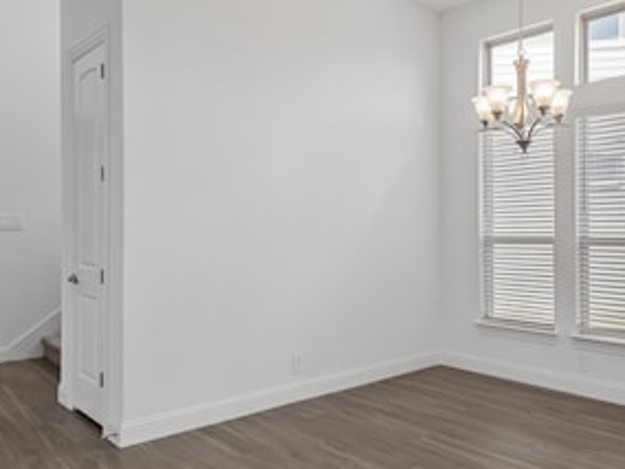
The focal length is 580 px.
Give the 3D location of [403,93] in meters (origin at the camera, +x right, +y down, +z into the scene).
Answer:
(0.88, -1.31, 5.30)

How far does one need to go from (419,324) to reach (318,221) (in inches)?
60.7

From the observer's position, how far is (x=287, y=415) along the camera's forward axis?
421 centimetres

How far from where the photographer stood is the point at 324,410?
429cm

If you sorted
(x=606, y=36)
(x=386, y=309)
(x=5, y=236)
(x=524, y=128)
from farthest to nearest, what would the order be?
(x=5, y=236) → (x=386, y=309) → (x=606, y=36) → (x=524, y=128)

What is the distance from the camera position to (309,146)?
4.64 meters

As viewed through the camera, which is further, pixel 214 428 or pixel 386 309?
pixel 386 309

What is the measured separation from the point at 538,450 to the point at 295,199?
2.46m

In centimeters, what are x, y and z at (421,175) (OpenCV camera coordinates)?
(108, -57, 546)

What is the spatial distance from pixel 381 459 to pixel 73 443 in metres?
1.91

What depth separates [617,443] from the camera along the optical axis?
336cm

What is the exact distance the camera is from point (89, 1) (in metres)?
4.18

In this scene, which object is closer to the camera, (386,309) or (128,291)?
(128,291)

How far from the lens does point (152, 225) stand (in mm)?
3862

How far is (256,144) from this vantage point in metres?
4.33

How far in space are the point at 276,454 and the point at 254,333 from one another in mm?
1021

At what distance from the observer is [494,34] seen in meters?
5.08

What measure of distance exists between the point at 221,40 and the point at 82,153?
129cm

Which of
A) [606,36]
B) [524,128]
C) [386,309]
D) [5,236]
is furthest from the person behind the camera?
[5,236]

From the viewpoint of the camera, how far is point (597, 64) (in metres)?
4.32

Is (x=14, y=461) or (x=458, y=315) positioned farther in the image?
(x=458, y=315)

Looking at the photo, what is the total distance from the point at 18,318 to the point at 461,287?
4408 millimetres

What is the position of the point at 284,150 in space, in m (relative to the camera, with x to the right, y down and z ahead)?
(-0.17, -0.64, 4.49)
